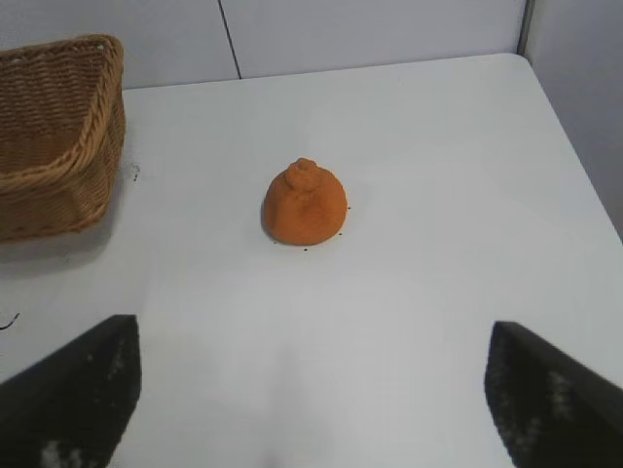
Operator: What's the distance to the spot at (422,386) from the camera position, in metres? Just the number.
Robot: 0.368
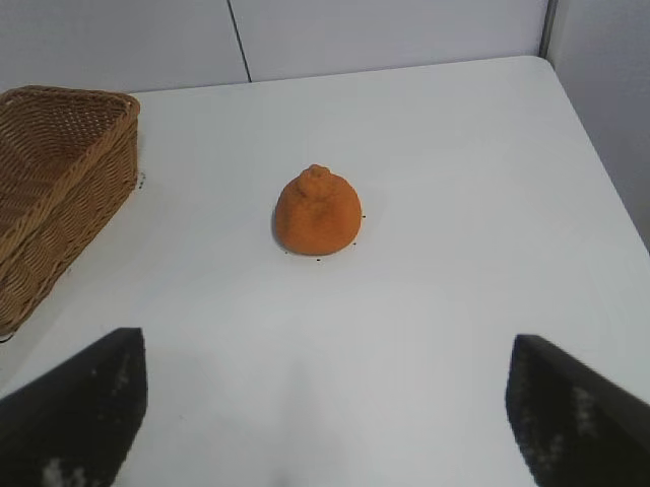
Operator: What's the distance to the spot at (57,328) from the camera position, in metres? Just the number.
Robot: 0.450
